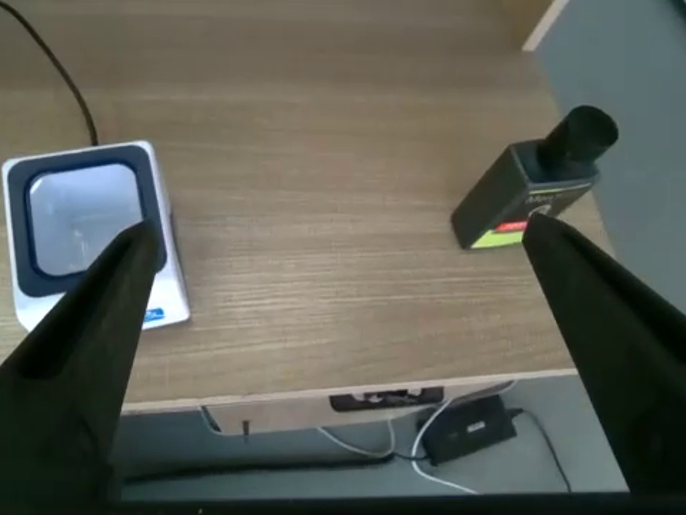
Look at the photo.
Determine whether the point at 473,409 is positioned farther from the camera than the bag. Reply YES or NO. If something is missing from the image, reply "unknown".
unknown
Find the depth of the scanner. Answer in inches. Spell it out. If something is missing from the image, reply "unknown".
eleven inches
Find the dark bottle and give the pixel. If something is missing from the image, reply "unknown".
533,193
